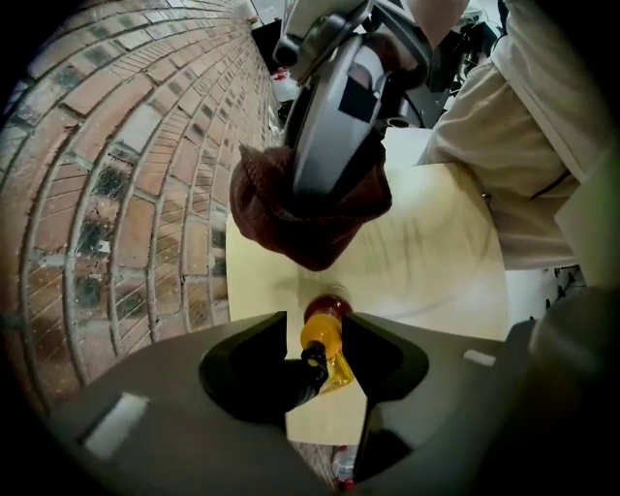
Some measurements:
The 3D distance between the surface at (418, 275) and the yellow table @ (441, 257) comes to 59 mm.
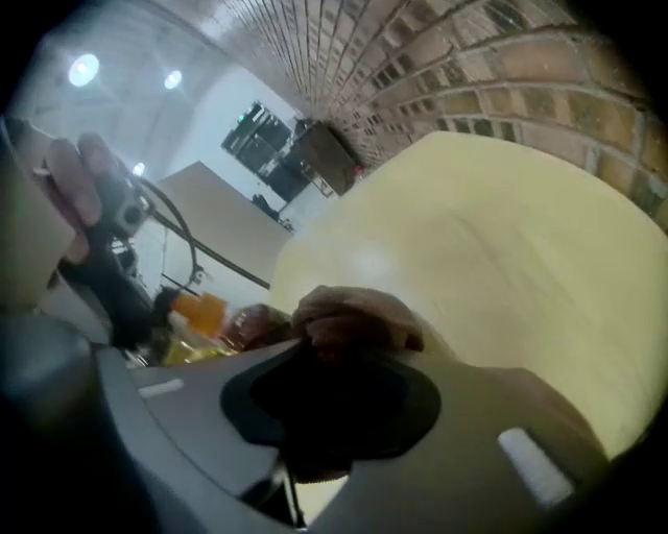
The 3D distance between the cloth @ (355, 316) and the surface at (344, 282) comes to 145 mm.
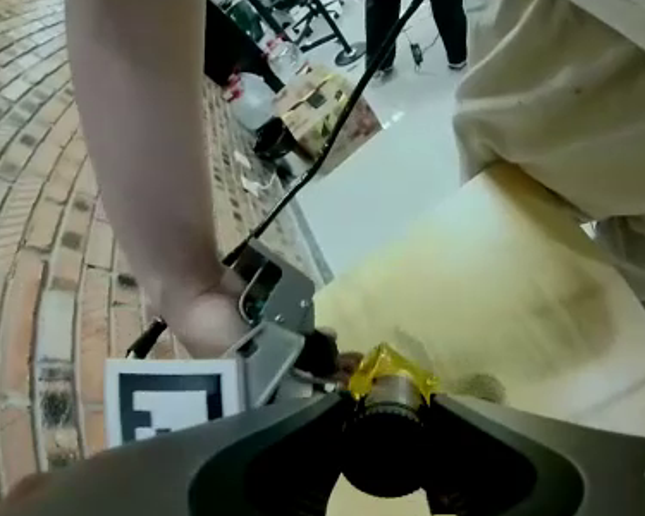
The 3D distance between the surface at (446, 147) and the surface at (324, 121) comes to 620 mm.
